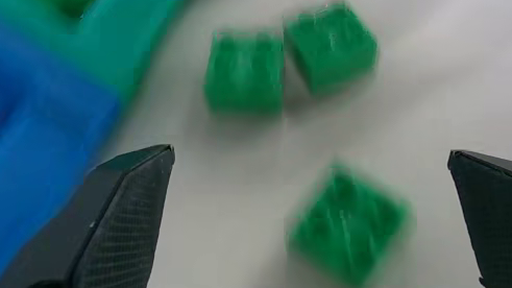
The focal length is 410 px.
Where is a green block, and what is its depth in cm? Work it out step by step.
Position in the image: (333, 48)
Edges: (295, 61), (366, 29)
Span in pixels = √((366 - 295)² + (61 - 29)²) = 78 px
Physical span ≈ 3.3 cm
Depth = focal length · physical span / span in pixels = 410 · 3.3 / 78 = 17.3 cm
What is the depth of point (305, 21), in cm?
18.4
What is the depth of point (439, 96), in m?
0.167
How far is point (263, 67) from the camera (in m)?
0.177
